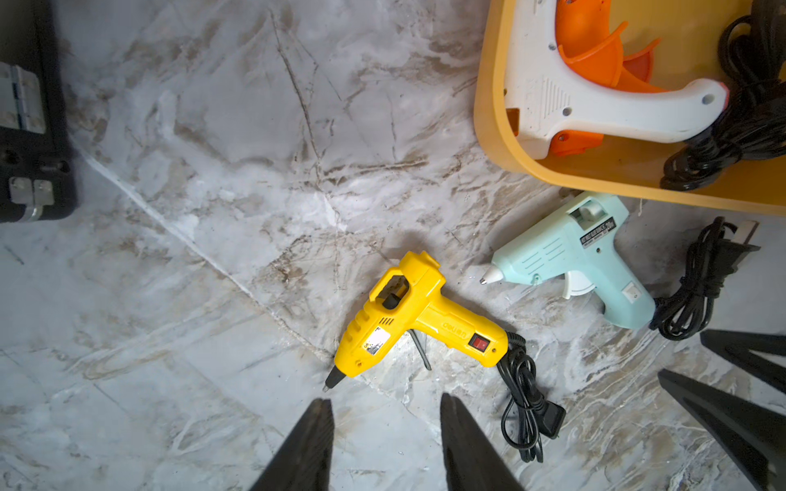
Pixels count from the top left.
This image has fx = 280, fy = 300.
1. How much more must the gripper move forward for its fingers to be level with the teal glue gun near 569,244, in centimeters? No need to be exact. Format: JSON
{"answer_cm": 12}
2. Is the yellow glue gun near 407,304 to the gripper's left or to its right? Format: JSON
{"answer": "right"}
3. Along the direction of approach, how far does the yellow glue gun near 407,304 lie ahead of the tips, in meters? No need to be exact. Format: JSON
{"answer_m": 0.10}
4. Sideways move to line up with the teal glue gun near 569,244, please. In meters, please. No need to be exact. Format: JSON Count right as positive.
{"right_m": 0.13}
